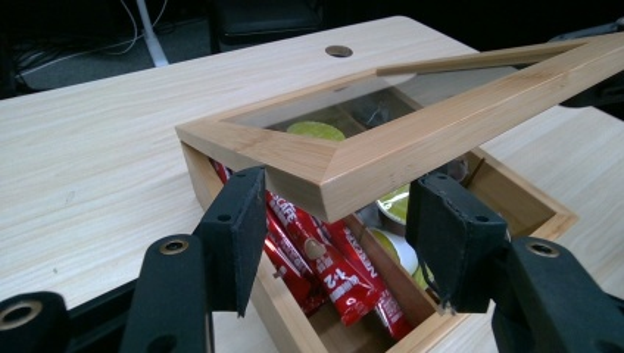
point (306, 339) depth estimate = 168 millimeters.
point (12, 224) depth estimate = 285 millimeters.
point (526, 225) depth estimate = 264 millimeters.
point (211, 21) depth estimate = 1157 millimeters.
